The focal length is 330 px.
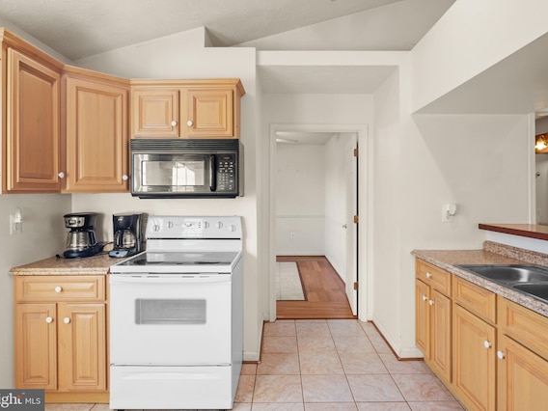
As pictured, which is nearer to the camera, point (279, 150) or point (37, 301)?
point (37, 301)

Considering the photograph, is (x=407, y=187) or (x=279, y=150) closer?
(x=407, y=187)

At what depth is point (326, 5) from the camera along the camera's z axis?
273 cm

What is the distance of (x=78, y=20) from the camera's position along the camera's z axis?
7.32ft

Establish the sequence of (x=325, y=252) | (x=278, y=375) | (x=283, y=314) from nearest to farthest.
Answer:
1. (x=278, y=375)
2. (x=283, y=314)
3. (x=325, y=252)

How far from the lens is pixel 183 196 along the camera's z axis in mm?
2301

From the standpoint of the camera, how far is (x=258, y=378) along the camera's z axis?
2.40 metres

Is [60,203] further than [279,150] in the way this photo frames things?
No

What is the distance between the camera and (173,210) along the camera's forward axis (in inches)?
102

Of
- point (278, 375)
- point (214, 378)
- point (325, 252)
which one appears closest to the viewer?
point (214, 378)

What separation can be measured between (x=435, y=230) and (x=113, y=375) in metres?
2.45

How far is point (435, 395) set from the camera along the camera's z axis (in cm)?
216

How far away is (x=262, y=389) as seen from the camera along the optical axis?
226 centimetres

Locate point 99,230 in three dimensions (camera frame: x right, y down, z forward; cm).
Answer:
(-135, 19, 264)

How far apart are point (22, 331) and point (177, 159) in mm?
1396

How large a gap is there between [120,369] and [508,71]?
2.74 m

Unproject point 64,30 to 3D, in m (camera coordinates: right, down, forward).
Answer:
(-1.41, -1.18, 2.29)

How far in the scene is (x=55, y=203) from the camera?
8.18ft

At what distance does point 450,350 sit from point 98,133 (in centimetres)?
266

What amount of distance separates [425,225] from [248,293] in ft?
4.94

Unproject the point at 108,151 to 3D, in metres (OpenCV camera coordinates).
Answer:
(-1.11, -0.36, 2.29)

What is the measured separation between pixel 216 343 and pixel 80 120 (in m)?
1.66

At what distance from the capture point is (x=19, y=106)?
181 centimetres
